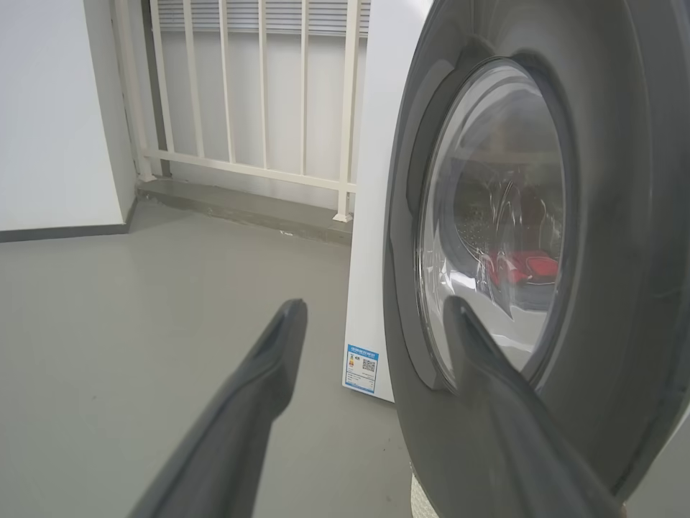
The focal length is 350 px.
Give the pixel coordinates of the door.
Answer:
[639,288]

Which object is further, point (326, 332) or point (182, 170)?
point (182, 170)

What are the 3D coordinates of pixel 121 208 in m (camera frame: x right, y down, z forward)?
(-0.942, -0.208, 1.550)

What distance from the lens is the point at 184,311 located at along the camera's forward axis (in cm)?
105.8

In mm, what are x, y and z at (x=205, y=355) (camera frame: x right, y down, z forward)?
(-344, 241, 880)

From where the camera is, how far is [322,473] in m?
0.60

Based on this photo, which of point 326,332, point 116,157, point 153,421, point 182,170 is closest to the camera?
point 153,421

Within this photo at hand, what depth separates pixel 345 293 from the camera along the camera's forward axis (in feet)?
3.97

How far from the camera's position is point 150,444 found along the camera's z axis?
64.6 centimetres

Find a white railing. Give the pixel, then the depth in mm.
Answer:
[259,94], 1600 mm

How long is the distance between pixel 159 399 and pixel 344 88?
1226 millimetres

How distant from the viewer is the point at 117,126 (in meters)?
1.61

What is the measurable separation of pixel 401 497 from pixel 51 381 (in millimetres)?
775

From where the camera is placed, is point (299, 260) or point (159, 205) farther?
point (159, 205)

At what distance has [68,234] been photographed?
150.3 centimetres

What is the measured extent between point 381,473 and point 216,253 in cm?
111.3

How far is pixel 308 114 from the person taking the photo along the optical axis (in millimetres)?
1556

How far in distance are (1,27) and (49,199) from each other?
582 millimetres

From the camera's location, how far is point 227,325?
100.6cm
